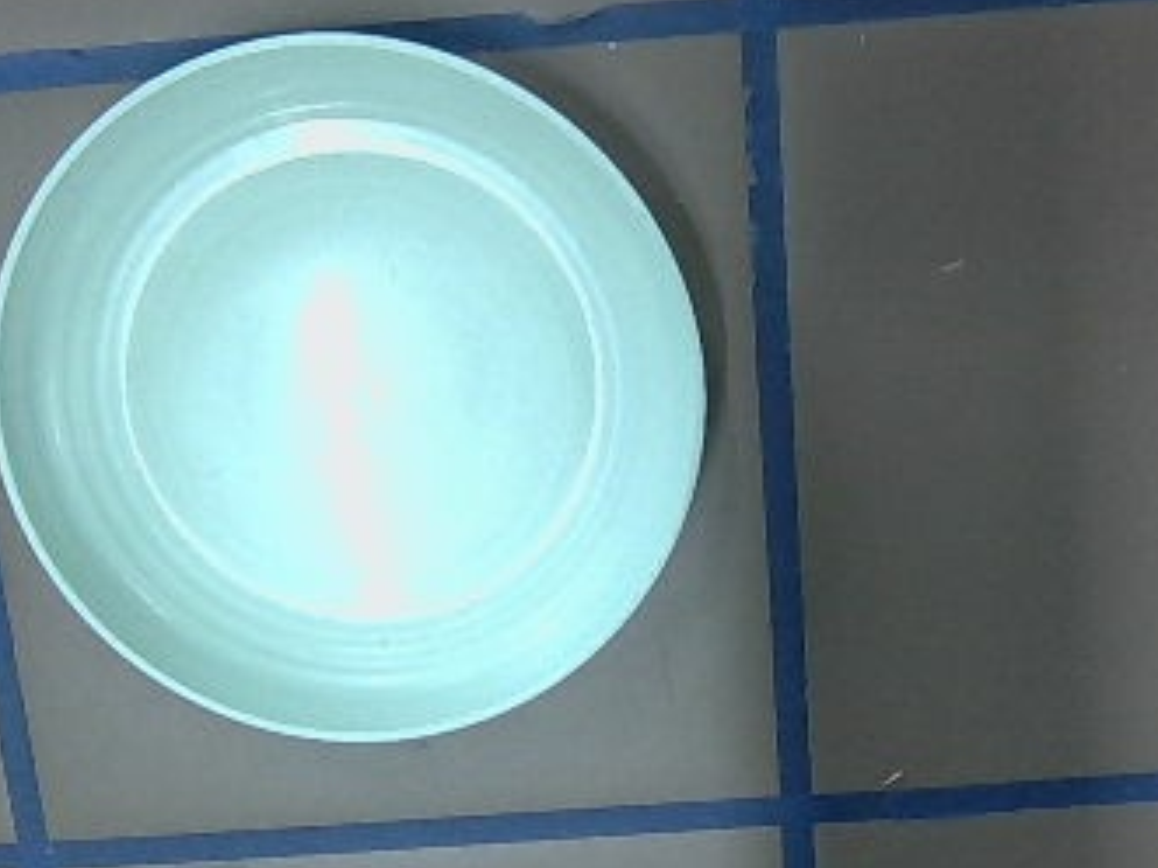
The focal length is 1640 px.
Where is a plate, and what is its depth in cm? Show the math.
Position in the image: (351, 355)
Opposite edges: (2, 273), (685, 501)
Apparent size = √((685 − 2)² + (501 − 273)²) = 720 px
Physical size ≈ 19.6 cm
Depth = focal length × physical size / apparent size = 1640 × 19.6 / 720 = 44.6 cm
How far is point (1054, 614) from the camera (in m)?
0.486
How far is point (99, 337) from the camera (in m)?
0.457
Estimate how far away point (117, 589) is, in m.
0.468
